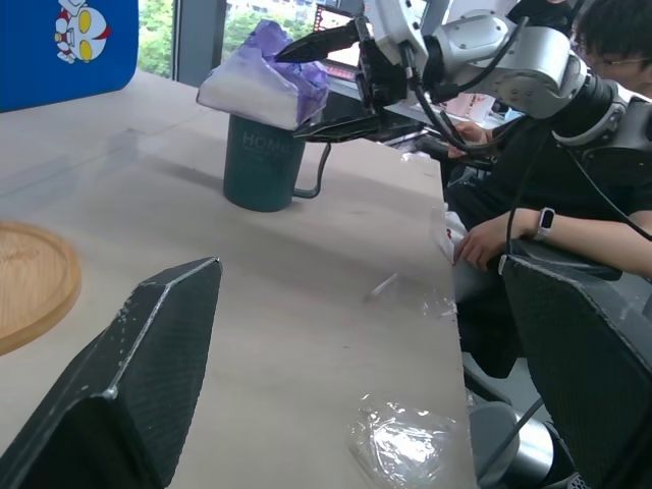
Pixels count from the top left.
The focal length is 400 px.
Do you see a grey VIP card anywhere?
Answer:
No
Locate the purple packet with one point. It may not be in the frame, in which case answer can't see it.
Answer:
266,84
